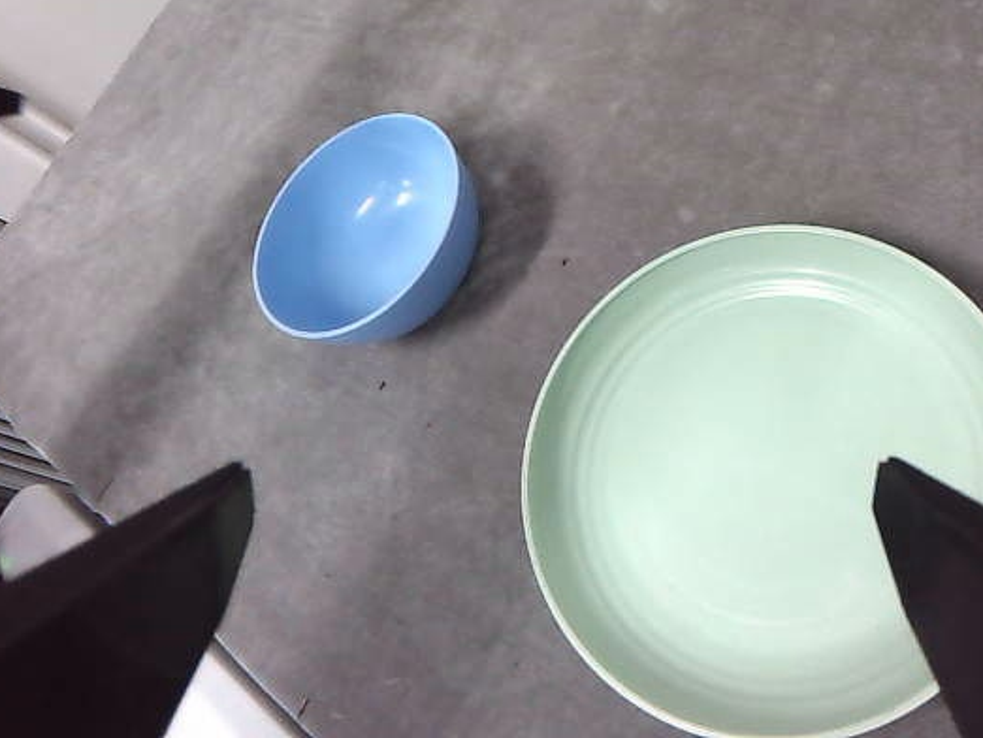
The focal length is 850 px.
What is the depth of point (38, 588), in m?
0.086
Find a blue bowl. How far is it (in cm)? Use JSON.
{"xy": [366, 243], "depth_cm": 50.6}
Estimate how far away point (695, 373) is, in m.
0.374
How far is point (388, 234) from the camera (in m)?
0.505
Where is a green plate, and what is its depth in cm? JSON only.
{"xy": [722, 409], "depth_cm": 36.3}
